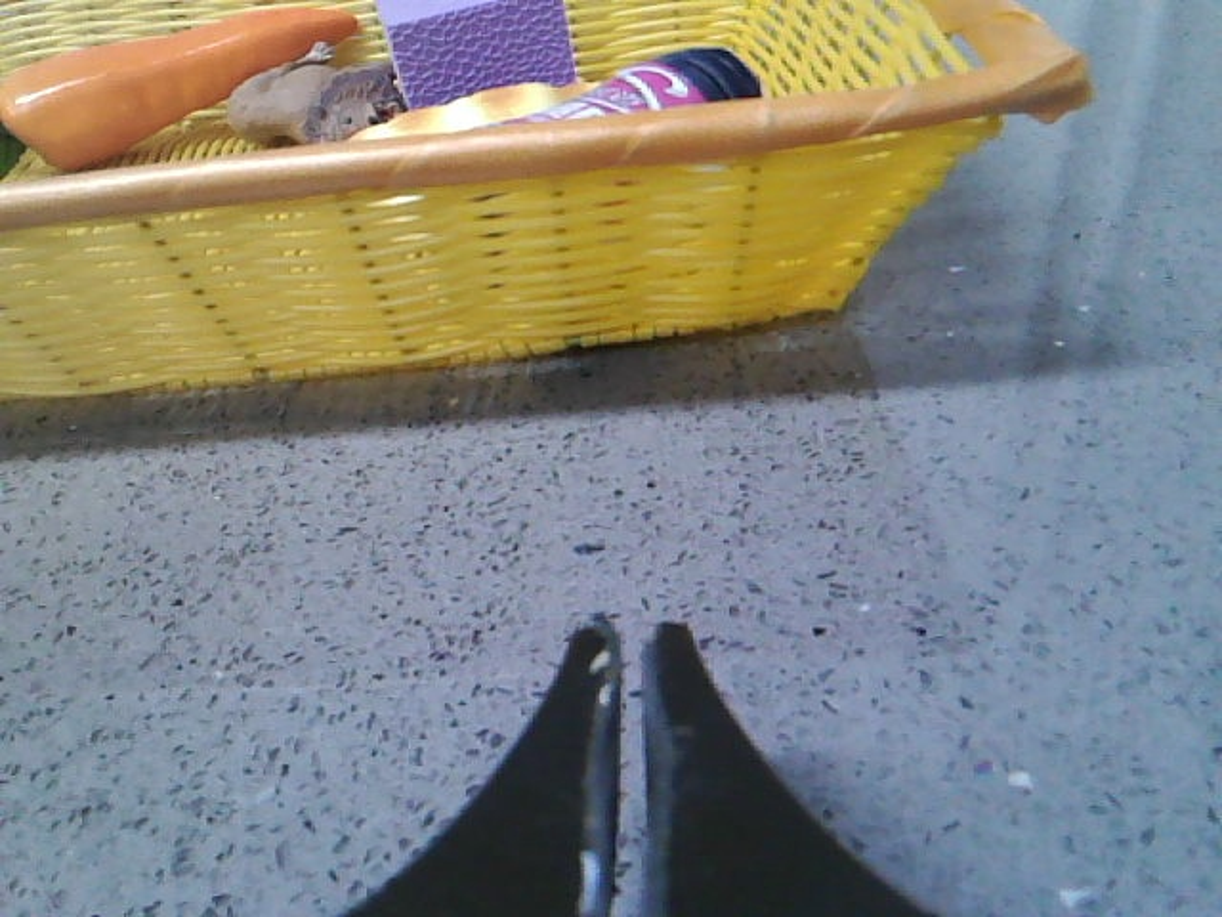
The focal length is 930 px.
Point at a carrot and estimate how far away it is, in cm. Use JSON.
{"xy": [86, 104], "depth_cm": 36.9}
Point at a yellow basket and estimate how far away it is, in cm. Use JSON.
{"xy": [210, 258], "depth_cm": 20.1}
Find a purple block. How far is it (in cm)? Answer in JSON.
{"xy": [455, 48], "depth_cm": 31.3}
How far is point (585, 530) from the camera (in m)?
0.20
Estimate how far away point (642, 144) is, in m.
0.17
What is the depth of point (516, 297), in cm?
21.8
